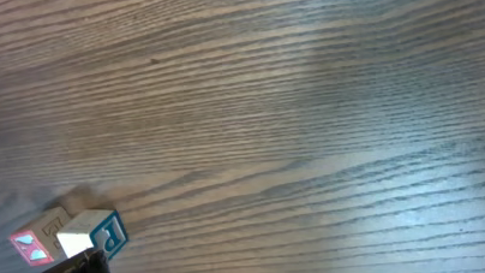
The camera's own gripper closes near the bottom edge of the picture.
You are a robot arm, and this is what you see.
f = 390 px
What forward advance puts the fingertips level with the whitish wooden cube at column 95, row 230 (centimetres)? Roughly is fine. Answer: 15 centimetres.
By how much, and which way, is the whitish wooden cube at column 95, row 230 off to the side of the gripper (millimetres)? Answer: Left: 142 millimetres.
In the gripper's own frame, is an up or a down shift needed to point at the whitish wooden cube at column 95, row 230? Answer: Down.
